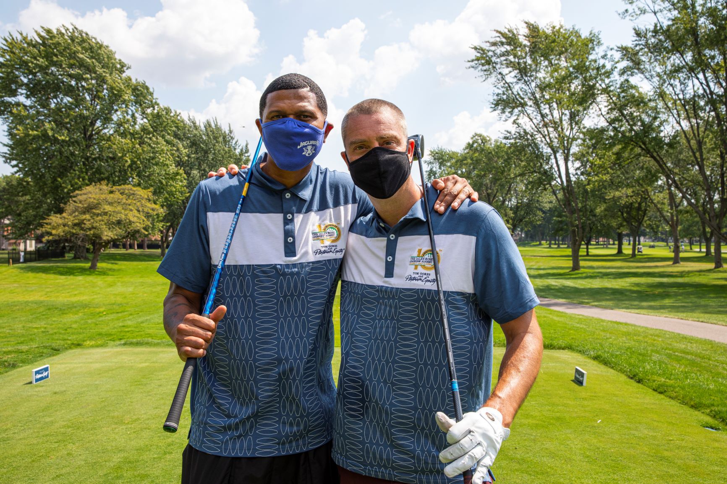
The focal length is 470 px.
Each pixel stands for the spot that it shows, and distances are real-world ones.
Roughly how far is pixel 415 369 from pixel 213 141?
4429 cm

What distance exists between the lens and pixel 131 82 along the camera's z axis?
32.5 metres

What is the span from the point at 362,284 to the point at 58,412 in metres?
3.89

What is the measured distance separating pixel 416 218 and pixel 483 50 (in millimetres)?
28614

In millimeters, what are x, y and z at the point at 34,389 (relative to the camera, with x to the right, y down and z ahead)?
(-3596, 1613, 5164)

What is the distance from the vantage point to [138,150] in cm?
3108

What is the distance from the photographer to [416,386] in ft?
6.60

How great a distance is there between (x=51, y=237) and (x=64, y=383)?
2726 centimetres

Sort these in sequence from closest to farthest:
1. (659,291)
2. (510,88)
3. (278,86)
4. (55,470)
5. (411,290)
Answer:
(411,290) → (278,86) → (55,470) → (659,291) → (510,88)

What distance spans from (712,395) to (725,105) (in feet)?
65.3

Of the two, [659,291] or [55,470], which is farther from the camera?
[659,291]

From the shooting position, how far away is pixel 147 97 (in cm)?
3338

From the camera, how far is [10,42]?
1117 inches

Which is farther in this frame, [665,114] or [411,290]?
[665,114]

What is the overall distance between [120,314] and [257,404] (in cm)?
1215

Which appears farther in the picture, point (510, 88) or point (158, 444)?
point (510, 88)

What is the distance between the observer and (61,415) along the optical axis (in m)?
4.33

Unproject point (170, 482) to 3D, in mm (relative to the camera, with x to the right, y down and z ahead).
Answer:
(-1270, 1579, 3104)

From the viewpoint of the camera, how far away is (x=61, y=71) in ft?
96.2

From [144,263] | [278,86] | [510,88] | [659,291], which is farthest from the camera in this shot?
[144,263]

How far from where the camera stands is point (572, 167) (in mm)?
34562

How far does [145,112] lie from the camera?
33.3m

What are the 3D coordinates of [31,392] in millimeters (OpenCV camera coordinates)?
(-3552, 1611, 5055)
